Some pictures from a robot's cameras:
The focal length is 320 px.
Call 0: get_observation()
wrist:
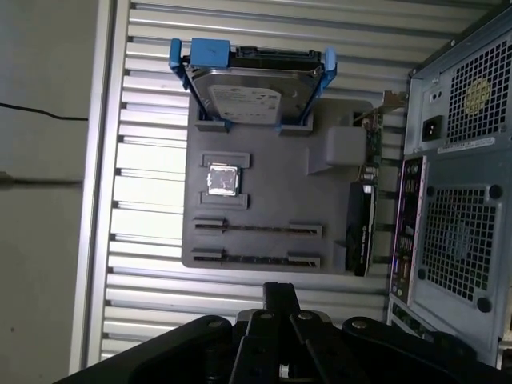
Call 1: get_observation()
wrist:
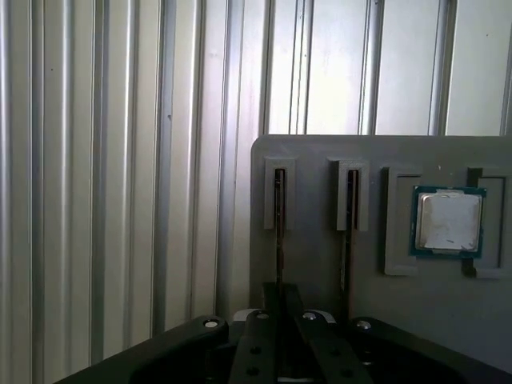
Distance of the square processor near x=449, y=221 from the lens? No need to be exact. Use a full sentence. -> From the viewpoint of this photo, the square processor near x=449, y=221 is 0.16 m away.
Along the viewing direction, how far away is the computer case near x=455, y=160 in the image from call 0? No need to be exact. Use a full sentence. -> The computer case near x=455, y=160 in the image from call 0 sits 0.27 m from the camera.
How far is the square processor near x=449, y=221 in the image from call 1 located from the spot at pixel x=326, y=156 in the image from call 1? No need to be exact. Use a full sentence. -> distance from the square processor near x=449, y=221 in the image from call 1 to the spot at pixel x=326, y=156 in the image from call 1 is roughly 0.07 m
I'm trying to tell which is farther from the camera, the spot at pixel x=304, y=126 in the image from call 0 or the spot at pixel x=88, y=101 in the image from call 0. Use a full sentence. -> Of the two, the spot at pixel x=304, y=126 in the image from call 0 and the spot at pixel x=88, y=101 in the image from call 0, the farther is the spot at pixel x=88, y=101 in the image from call 0.
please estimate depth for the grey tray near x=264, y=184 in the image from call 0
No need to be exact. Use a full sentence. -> Along the camera's viewing axis, the grey tray near x=264, y=184 in the image from call 0 is 0.37 m out.
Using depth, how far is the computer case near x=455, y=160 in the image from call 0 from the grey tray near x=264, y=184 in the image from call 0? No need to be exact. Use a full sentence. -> The computer case near x=455, y=160 in the image from call 0 and the grey tray near x=264, y=184 in the image from call 0 sit about 0.19 m from each other.
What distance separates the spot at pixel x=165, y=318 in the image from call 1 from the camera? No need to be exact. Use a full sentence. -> The distance between the camera and the spot at pixel x=165, y=318 in the image from call 1 comes out to 0.20 m.
